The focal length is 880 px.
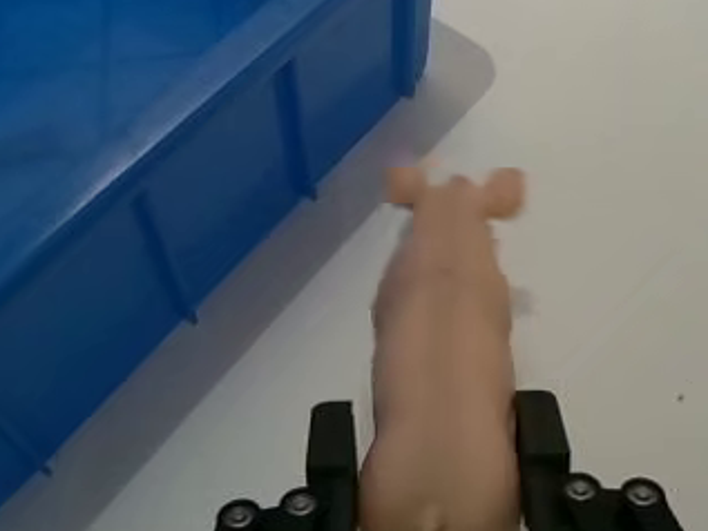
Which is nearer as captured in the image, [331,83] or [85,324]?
[85,324]

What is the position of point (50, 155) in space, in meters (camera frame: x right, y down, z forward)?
(-0.085, -0.031, 0.251)

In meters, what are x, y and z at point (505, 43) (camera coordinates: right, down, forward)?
(0.049, -0.071, 0.276)

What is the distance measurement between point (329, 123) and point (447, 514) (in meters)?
0.113

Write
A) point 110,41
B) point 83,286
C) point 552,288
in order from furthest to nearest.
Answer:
point 110,41 > point 552,288 > point 83,286

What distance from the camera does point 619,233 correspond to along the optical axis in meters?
0.235

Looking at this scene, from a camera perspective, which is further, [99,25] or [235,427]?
[99,25]

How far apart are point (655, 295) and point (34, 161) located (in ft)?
0.567

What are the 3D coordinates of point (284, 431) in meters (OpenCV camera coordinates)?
(-0.016, 0.038, 0.208)

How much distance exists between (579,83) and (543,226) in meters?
0.057

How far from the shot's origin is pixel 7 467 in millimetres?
192

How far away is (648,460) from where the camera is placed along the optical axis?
0.201 metres

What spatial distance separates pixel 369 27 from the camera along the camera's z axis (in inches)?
8.65

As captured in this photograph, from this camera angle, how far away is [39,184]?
245 millimetres

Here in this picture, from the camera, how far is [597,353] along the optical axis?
216mm

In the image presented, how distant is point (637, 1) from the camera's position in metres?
0.285

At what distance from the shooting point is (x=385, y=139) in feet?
0.837

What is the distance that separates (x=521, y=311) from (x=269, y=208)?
0.070m

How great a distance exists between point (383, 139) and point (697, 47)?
0.109 meters

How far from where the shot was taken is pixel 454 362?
16.8 cm

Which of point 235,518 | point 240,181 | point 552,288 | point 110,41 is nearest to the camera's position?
point 235,518

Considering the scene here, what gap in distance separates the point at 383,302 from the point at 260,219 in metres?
0.057

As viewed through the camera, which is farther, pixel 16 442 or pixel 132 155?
pixel 16 442
